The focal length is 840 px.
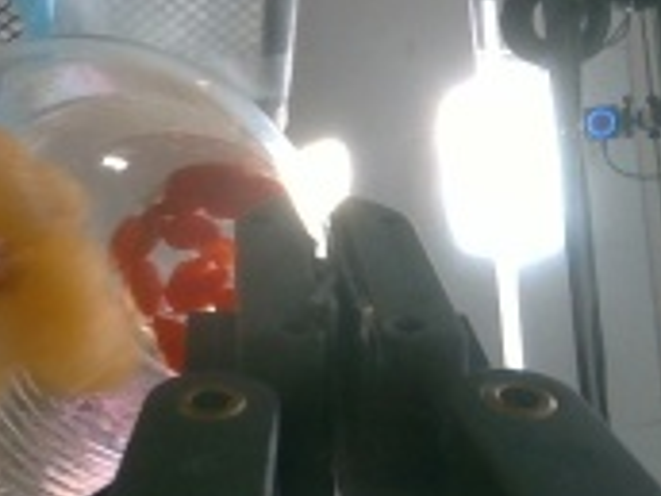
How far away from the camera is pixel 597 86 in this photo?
159.7cm

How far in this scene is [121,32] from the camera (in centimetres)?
19.6

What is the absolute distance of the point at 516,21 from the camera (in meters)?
1.696

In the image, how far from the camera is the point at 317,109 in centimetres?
288.5

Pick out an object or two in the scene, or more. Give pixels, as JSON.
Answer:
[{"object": "cup", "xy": [5, 324]}]

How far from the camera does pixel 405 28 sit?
2.532 meters

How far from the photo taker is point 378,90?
105.43 inches

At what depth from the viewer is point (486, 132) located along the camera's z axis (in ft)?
6.733
